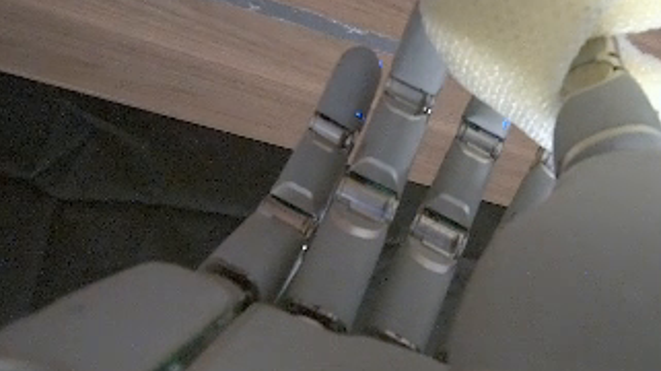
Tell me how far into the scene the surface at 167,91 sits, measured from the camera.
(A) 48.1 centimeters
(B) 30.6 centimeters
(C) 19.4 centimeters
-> (A)
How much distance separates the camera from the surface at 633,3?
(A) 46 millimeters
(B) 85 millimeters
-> (B)
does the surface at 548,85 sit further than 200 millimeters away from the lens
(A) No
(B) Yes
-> (A)
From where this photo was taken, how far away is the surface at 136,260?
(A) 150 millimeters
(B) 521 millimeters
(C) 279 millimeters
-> (B)
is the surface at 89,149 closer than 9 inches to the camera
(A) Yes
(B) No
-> (B)
